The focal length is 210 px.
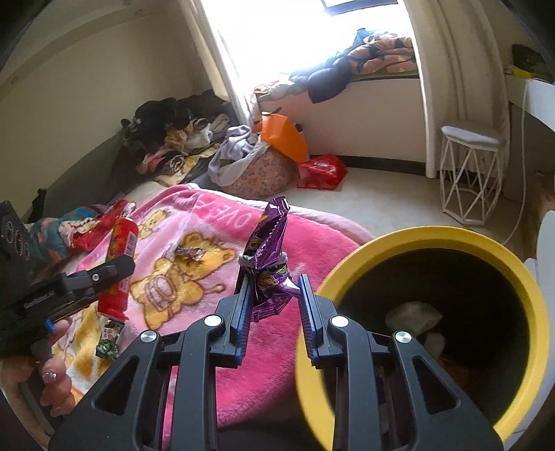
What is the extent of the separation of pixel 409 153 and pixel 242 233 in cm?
126.4

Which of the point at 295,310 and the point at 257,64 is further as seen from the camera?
the point at 257,64

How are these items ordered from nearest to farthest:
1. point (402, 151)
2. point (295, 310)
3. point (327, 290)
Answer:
point (327, 290), point (295, 310), point (402, 151)

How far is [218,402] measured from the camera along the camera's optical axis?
14.8cm

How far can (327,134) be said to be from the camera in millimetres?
1428

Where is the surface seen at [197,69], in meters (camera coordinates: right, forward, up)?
(-0.943, 1.911, 1.911)

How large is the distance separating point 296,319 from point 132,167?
222.7 centimetres

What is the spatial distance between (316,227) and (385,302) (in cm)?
15.0

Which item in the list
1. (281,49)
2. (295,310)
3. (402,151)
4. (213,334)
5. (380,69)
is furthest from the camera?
(281,49)

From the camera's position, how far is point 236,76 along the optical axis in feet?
4.753

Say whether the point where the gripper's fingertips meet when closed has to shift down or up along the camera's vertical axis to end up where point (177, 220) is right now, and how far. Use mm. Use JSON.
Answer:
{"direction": "up", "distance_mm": 54}

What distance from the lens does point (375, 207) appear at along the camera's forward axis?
1077mm

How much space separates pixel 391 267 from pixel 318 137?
1479 millimetres

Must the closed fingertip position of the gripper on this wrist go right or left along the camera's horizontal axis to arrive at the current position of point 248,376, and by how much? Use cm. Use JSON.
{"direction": "left", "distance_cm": 2.8}

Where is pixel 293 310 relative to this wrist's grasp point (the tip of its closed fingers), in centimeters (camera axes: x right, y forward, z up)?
(1.8, 9.2, -5.4)

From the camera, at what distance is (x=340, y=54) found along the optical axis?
0.967 metres

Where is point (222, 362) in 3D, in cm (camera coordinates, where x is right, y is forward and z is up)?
(-2.0, 6.5, -5.0)

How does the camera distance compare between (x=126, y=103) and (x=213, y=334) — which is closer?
(x=213, y=334)

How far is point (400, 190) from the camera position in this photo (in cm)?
111.0

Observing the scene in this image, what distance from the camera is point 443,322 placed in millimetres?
213

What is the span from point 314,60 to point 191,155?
1.229 m

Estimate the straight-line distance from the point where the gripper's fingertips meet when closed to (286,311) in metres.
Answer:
0.109

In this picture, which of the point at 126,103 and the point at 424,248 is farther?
the point at 126,103

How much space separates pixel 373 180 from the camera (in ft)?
4.224

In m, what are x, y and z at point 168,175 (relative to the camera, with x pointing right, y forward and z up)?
(-0.858, 1.514, 0.415)

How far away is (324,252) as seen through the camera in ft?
0.901

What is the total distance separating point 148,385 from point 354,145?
1.572m
